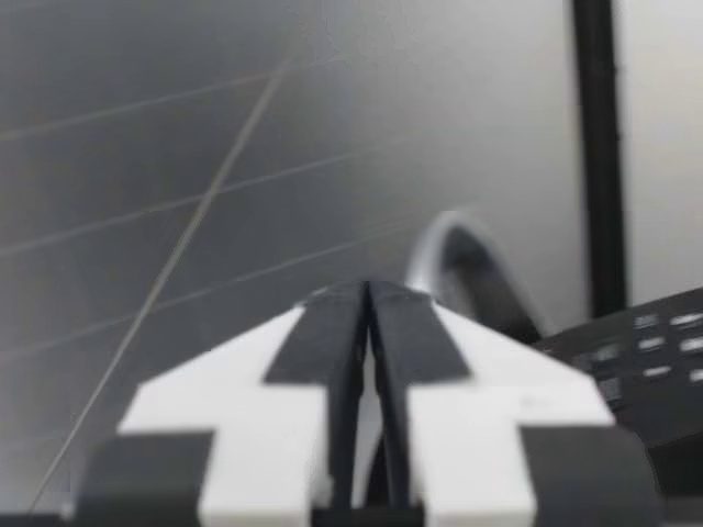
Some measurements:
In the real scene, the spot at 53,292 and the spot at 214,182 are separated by 10.0 cm, point to point.
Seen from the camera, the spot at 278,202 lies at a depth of 36.1 cm.
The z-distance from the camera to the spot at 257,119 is 34.1 cm.
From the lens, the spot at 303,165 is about 35.7 cm away.
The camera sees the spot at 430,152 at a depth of 37.9 cm.
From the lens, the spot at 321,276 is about 39.1 cm away.
